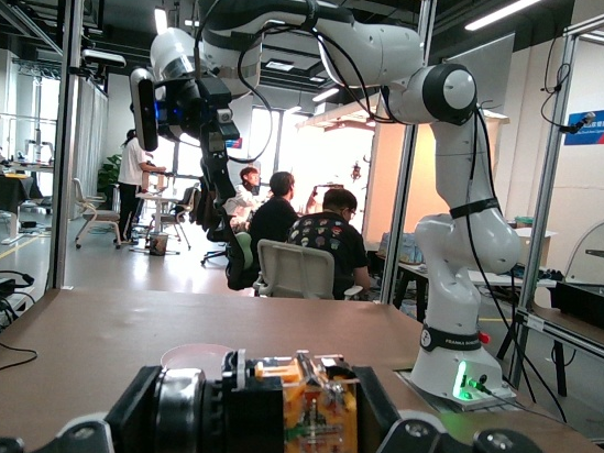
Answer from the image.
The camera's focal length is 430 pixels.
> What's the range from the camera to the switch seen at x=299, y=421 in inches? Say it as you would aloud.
five inches
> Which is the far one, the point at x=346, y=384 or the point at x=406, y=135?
the point at x=406, y=135
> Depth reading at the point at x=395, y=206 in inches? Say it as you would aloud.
sixty-three inches
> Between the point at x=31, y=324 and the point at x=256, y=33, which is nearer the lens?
the point at x=256, y=33
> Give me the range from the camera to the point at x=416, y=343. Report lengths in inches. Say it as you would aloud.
fifty-one inches
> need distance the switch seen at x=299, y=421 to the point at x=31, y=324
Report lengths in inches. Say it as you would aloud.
forty-seven inches
